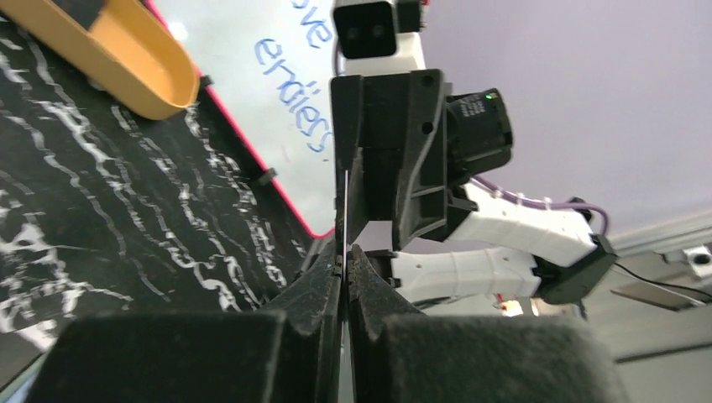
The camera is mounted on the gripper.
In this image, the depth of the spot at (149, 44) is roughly 41.1 cm.
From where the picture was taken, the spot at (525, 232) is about 41.3 cm away.
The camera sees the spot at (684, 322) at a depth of 261.8 cm.
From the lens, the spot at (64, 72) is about 32.3 cm away.
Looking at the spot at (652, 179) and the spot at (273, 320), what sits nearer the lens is the spot at (273, 320).
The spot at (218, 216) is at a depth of 44.8 cm.
